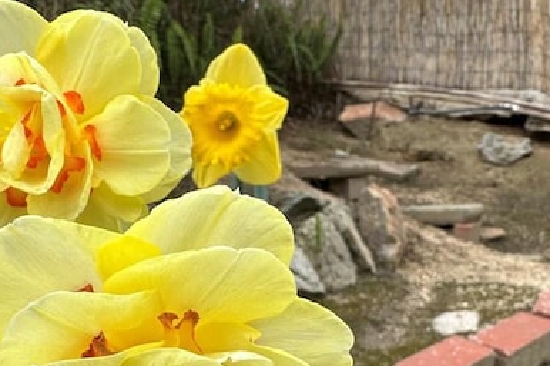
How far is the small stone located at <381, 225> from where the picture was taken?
217.2 cm

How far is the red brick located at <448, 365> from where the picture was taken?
156.4 cm

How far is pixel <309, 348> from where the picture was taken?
59.3 cm

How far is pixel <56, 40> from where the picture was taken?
64.0 cm

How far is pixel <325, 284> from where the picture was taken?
200.8 cm

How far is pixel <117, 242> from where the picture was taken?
57.7 cm

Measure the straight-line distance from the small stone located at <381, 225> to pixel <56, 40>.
158.3 cm

